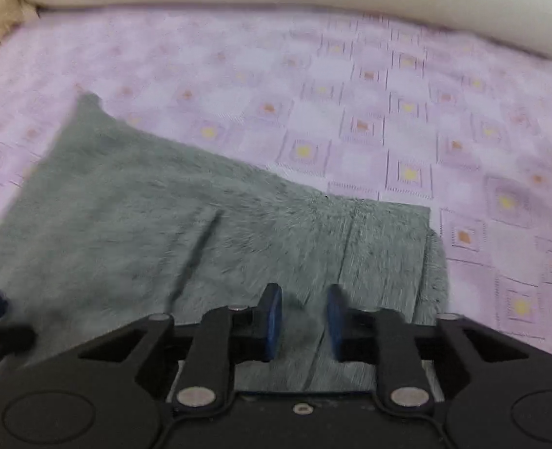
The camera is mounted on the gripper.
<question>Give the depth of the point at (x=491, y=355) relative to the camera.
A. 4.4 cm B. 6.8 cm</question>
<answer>B</answer>
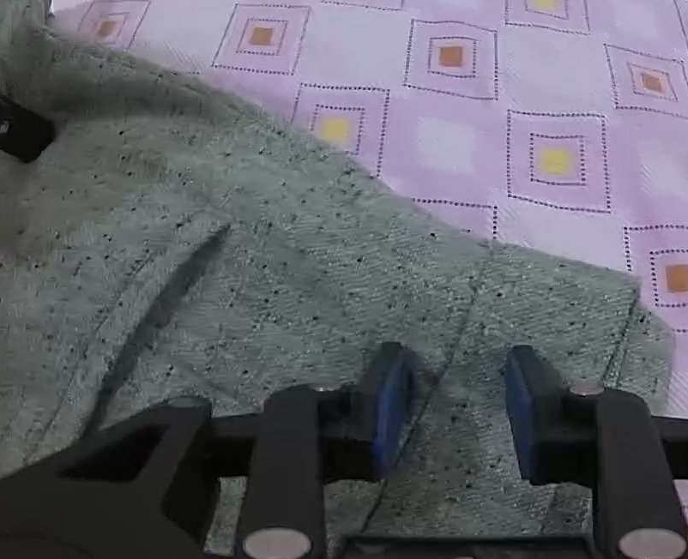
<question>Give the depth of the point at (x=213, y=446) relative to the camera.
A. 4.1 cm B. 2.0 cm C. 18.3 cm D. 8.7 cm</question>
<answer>D</answer>
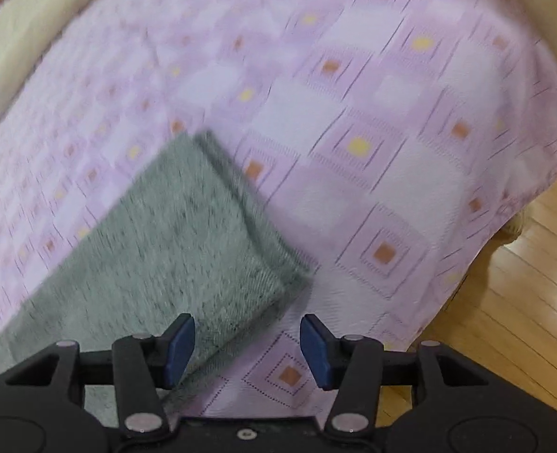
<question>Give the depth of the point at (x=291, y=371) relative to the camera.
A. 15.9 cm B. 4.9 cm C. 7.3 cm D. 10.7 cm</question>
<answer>A</answer>
